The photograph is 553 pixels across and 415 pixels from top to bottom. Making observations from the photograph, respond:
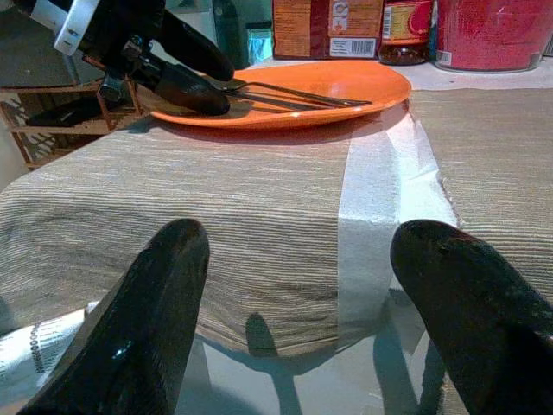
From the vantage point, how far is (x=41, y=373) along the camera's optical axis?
22.7 centimetres

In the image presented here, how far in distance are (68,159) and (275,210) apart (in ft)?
0.48

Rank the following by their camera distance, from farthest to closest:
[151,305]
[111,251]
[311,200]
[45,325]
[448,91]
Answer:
[448,91] > [45,325] > [111,251] > [311,200] > [151,305]

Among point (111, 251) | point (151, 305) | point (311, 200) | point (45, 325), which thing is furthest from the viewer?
point (45, 325)

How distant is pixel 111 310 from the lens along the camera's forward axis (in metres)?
0.06

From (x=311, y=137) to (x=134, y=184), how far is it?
0.11 metres

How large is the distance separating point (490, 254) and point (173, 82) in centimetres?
21.6

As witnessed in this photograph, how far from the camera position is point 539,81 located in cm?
33.3

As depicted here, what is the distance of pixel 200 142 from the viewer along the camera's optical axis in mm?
224

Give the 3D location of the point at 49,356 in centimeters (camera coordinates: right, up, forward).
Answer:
(-14.9, -9.9, 22.7)

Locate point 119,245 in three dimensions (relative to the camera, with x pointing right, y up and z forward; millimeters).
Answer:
(-83, -21, 182)

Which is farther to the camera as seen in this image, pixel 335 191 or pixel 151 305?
pixel 335 191

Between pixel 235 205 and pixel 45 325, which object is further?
pixel 45 325

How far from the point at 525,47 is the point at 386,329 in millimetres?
358

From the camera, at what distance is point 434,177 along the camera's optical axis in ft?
0.54

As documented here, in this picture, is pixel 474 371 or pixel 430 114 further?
pixel 430 114

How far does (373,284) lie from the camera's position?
15.0 cm

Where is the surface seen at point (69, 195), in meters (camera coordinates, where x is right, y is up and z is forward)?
(-0.108, 0.005, 0.180)

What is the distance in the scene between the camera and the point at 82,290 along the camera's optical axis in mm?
218

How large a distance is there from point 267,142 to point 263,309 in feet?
0.34

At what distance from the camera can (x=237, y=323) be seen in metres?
0.18

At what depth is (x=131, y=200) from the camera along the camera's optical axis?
6.66 inches

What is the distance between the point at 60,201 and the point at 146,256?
0.14 meters
